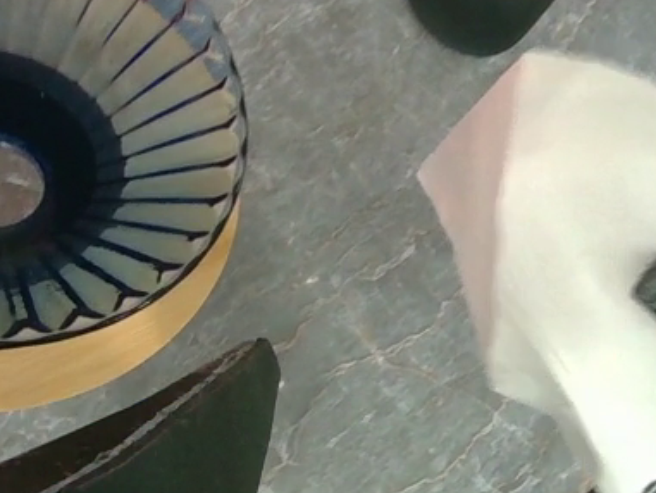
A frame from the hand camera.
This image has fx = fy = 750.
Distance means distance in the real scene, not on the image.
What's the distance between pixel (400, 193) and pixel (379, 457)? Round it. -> 14 cm.
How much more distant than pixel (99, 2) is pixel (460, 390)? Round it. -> 22 cm.
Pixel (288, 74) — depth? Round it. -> 40 cm.
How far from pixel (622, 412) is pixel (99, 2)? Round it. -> 16 cm.
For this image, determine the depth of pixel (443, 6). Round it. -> 42 cm.
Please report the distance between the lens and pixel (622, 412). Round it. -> 17 cm.
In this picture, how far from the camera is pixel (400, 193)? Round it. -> 41 cm.
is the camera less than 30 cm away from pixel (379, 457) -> No.
